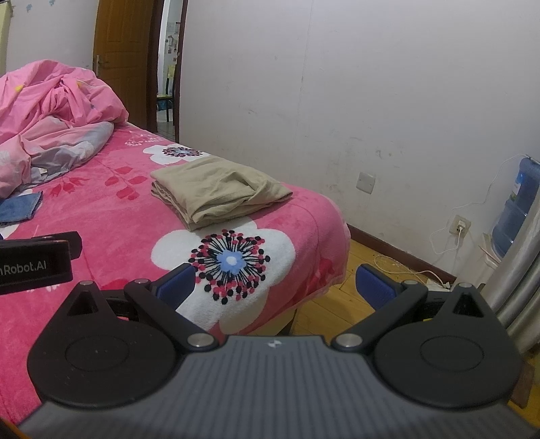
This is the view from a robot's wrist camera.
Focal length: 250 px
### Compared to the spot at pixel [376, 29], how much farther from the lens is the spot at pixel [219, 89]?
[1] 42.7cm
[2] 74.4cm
[2] 74.4cm

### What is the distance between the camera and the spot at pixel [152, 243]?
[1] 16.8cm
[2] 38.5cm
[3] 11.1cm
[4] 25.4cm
[2] 38.5cm

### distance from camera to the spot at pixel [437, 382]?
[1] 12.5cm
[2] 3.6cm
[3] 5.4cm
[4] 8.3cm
[2] 3.6cm

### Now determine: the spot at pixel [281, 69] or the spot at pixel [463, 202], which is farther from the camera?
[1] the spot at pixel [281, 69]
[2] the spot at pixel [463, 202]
[1] the spot at pixel [281, 69]

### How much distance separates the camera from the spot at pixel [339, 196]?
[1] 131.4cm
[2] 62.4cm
[1] 131.4cm

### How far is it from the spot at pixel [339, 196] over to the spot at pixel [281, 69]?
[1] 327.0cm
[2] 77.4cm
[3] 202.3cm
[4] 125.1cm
[2] 77.4cm

